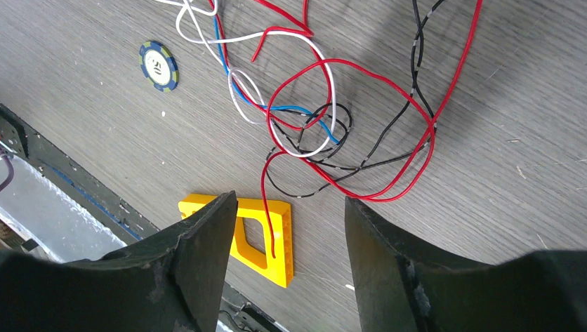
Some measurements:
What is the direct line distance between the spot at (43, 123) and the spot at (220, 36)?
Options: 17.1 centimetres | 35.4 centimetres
35.4 centimetres
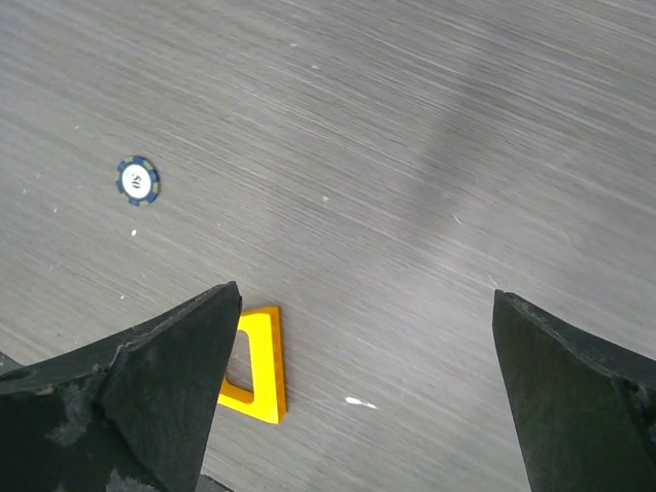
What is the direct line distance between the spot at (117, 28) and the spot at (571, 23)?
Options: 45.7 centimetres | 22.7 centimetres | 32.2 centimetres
32.2 centimetres
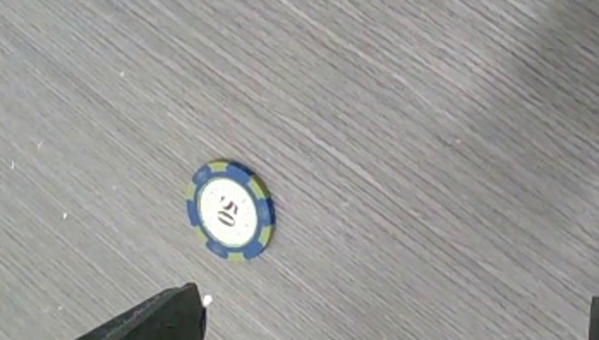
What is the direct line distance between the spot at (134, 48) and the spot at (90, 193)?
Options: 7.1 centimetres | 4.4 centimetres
7.1 centimetres
